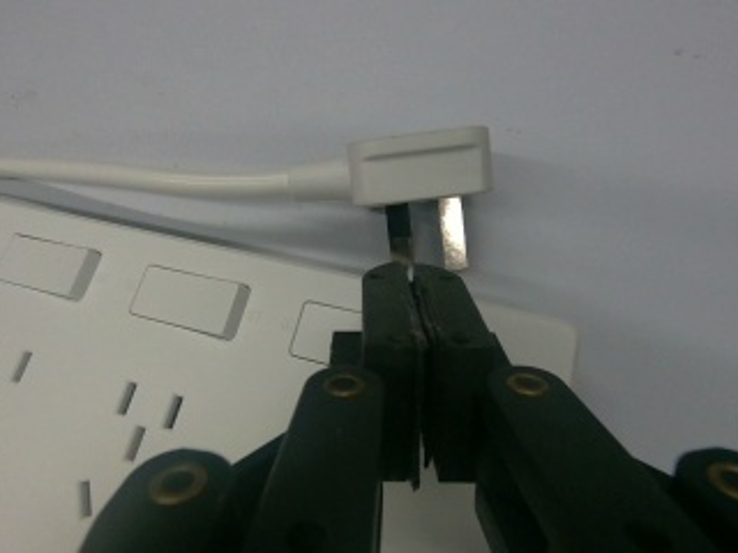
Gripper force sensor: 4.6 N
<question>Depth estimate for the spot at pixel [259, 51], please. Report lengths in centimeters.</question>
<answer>18.2 cm</answer>
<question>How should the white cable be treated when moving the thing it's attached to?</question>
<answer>Gently, without yanking it</answer>
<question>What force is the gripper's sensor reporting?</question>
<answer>4.6 N</answer>
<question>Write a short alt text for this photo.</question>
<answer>Black gripper by a white plug and power strip</answer>
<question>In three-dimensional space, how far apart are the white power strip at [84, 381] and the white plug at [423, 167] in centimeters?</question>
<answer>9.8 cm</answer>
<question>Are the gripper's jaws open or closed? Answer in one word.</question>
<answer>Closed</answer>
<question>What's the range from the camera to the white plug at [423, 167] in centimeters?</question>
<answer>12.0 cm</answer>
